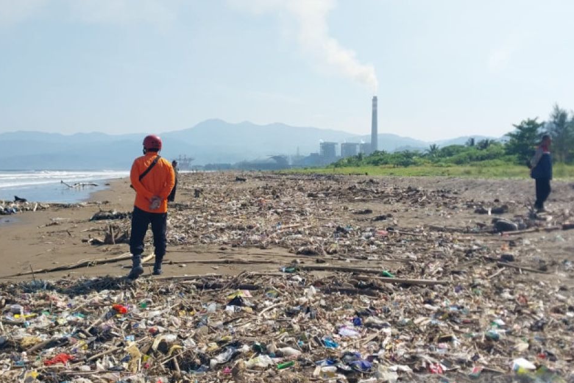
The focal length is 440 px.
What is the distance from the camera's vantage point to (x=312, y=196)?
17929 mm

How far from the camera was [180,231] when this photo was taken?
34.0ft

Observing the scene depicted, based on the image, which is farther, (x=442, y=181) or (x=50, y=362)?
(x=442, y=181)

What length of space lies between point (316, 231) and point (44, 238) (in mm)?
6585

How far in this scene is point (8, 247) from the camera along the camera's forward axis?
9.49 meters

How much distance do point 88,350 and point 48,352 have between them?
374 millimetres

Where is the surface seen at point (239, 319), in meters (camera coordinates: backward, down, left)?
(-4.79, 1.41, 0.53)

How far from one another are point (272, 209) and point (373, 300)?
8743 mm

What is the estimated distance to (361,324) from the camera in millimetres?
4659

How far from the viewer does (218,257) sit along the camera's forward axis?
7836mm

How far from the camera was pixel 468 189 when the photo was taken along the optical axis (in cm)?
1770

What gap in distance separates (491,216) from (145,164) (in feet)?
29.6

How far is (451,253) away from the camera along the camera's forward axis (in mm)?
7684

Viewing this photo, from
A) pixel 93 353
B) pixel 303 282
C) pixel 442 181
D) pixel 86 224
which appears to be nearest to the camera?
pixel 93 353

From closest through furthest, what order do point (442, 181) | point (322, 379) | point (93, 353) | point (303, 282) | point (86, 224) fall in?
point (322, 379)
point (93, 353)
point (303, 282)
point (86, 224)
point (442, 181)

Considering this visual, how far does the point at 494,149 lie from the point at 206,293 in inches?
1572

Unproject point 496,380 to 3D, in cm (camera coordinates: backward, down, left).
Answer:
(-337, 144, -159)

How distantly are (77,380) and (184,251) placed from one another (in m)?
4.86

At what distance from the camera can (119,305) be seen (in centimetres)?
528

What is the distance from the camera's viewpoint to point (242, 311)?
5.07 metres

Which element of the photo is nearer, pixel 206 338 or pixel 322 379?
pixel 322 379

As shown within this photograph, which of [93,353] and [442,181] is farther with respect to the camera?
[442,181]

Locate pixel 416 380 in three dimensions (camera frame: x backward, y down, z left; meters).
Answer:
(-3.44, 1.48, -1.01)
